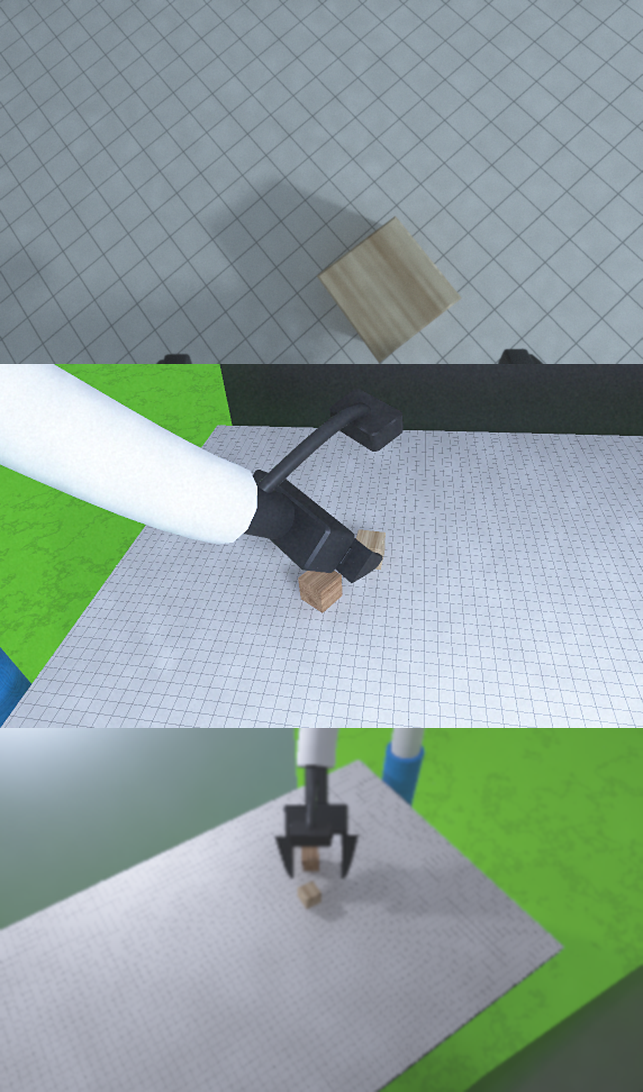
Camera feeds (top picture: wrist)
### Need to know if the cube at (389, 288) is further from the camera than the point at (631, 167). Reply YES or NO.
NO

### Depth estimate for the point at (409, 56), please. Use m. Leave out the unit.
0.188

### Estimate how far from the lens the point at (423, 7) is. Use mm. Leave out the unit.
193

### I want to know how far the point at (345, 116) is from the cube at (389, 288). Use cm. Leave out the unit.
8.3

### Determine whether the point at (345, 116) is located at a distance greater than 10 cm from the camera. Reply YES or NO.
YES

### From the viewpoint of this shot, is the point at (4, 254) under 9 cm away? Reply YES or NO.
NO

